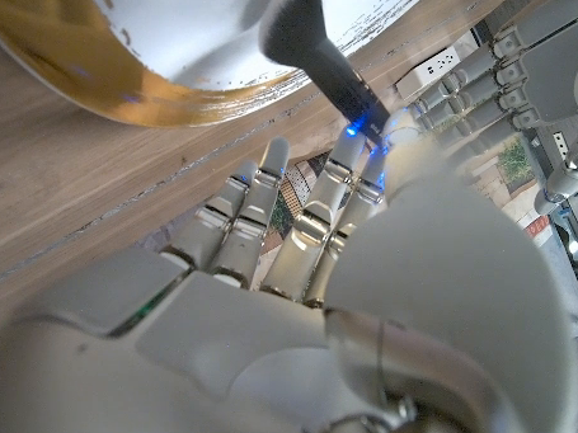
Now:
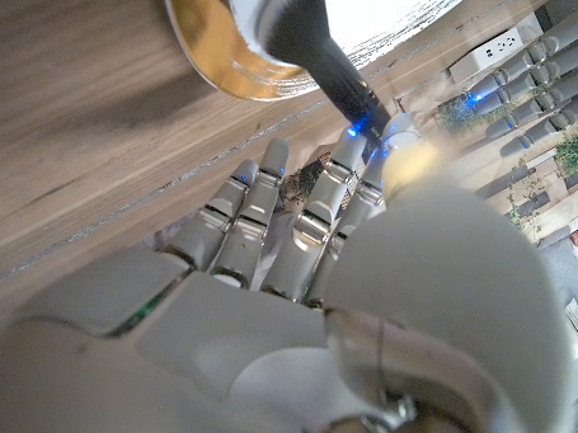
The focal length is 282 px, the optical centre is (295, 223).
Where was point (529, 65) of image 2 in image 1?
[445, 95]
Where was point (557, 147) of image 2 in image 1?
[498, 156]
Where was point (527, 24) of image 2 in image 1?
[465, 42]
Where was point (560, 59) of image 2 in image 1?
[474, 88]
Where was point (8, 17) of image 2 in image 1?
out of view
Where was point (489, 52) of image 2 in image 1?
[431, 69]
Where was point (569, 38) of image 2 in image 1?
[477, 71]
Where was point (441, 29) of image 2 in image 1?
[370, 56]
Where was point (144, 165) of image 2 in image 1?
[40, 216]
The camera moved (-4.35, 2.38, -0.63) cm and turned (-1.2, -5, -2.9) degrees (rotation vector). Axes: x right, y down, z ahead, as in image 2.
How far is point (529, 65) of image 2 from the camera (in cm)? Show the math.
In image 1: (445, 95)
Lens distortion: small, but non-square pixels can throw off triangulation
Estimated depth ~ 25.9 cm
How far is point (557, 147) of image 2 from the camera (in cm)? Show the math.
In image 1: (498, 156)
Lens distortion: small, but non-square pixels can throw off triangulation
Estimated depth ~ 73.0 cm
